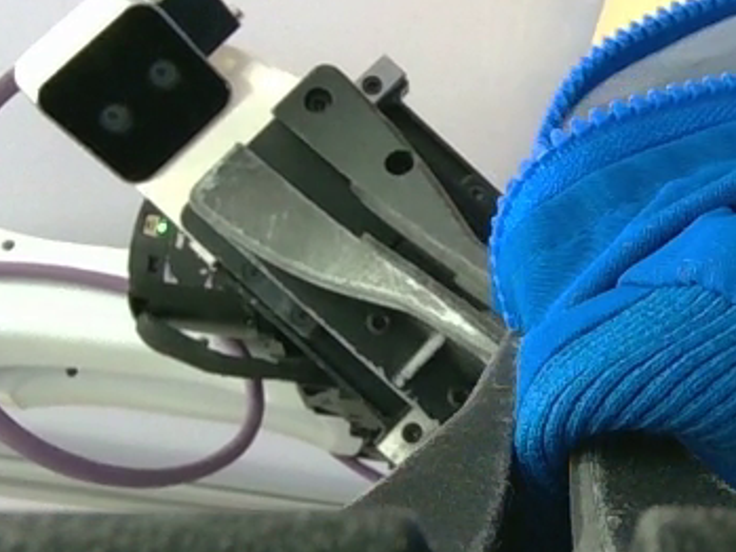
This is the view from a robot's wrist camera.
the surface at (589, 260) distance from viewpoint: 0.12 meters.
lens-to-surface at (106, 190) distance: 0.78 meters.
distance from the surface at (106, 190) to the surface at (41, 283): 0.37 meters.
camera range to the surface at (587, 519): 0.07 meters.
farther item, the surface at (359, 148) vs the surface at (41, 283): The surface at (41, 283).
